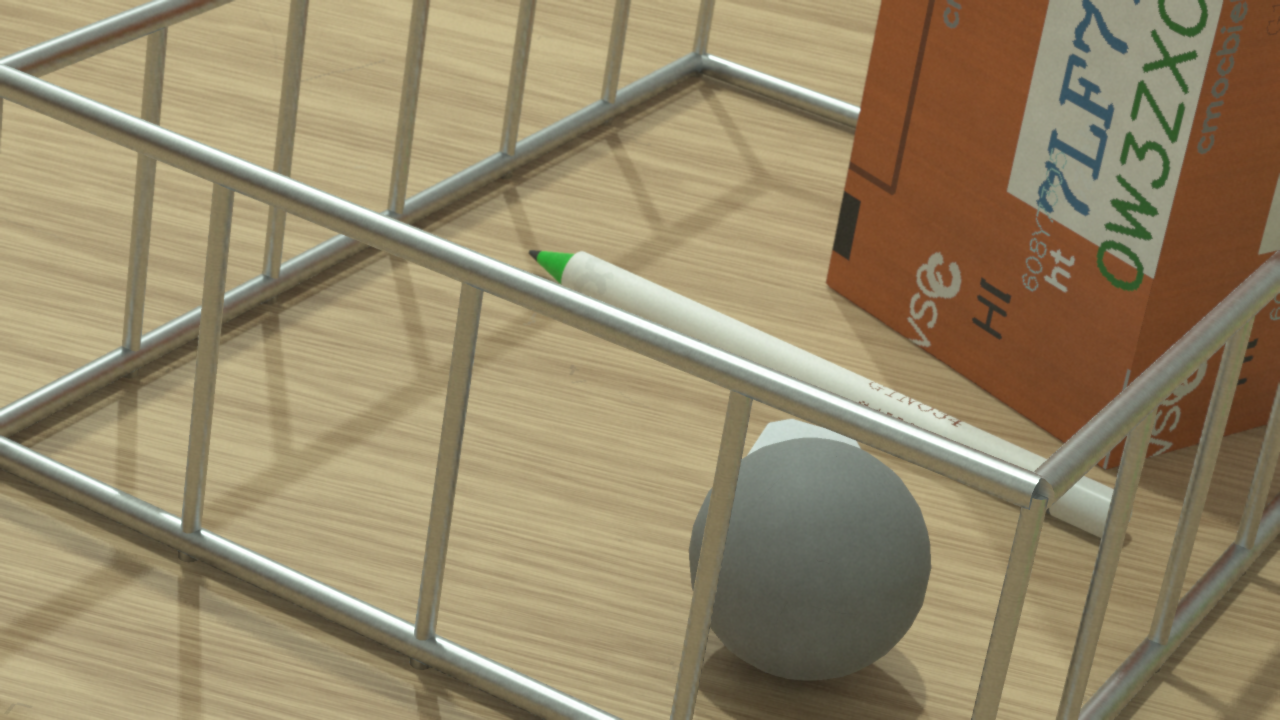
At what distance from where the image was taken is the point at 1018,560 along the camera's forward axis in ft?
1.542

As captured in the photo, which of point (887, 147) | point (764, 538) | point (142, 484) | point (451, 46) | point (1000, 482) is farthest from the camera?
point (451, 46)

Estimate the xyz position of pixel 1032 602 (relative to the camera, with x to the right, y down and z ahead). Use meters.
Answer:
(0.075, 0.046, 0.591)

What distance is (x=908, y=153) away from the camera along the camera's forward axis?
2.206ft

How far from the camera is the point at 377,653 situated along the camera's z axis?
54.2 cm

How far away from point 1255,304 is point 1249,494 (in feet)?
0.257

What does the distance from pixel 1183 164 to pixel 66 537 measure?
0.227m

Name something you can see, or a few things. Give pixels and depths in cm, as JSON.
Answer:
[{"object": "ball", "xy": [817, 560], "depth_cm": 52.8}]

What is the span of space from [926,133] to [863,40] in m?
0.182

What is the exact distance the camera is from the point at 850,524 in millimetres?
530

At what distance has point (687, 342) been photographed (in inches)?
19.22

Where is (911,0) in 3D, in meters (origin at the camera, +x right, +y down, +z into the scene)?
(0.058, -0.077, 0.663)

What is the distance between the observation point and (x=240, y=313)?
0.642 metres

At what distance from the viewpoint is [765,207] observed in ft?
2.415

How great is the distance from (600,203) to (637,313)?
6.6 centimetres

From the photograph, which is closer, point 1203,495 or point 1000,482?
point 1000,482

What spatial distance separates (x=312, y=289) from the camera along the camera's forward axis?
2.173 ft

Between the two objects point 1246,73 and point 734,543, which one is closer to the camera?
point 734,543
